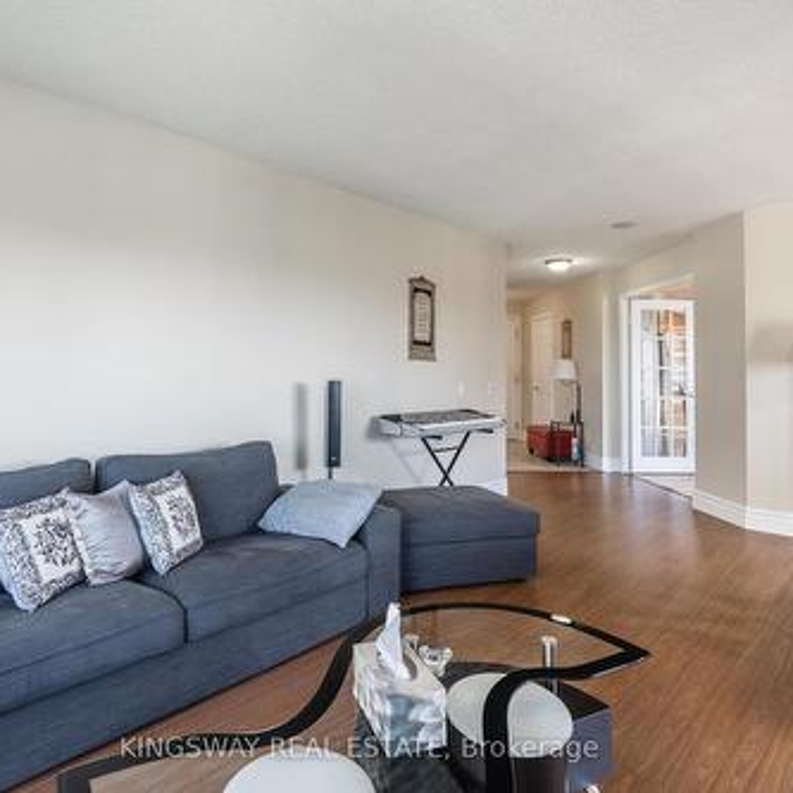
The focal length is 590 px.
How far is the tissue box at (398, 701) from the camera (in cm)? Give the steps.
Edges: (407, 647), (407, 755)
Real size ≈ 25.4 cm
Size in the image = 755 − 647 = 108 px
Depth = focal length × real size / size in the image = 590 × 25.4 / 108 = 138.8 cm
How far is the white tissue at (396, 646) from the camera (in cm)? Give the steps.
Edges: (390, 603), (403, 680)
Real size ≈ 19.2 cm
Size in the image = √((403 − 390)² + (680 − 603)²) = 78 px
Depth = focal length × real size / size in the image = 590 × 19.2 / 78 = 145.2 cm
